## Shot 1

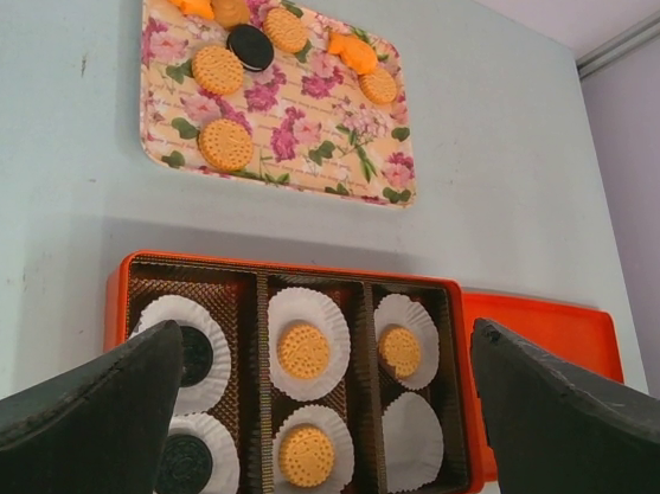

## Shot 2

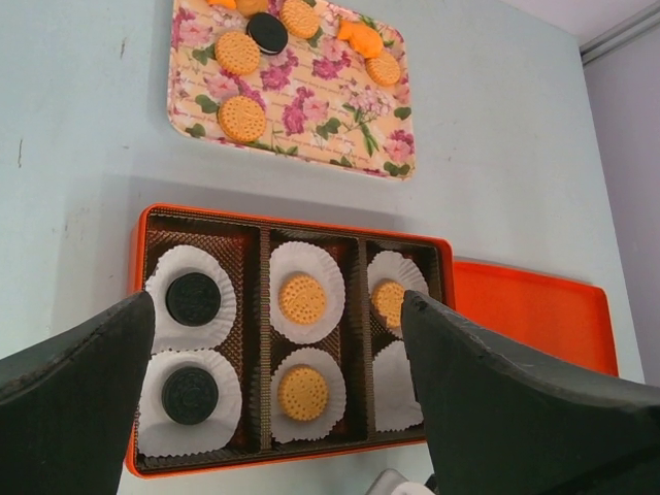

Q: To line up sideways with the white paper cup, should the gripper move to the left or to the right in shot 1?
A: left
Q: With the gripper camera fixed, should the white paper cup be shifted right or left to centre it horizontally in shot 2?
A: right
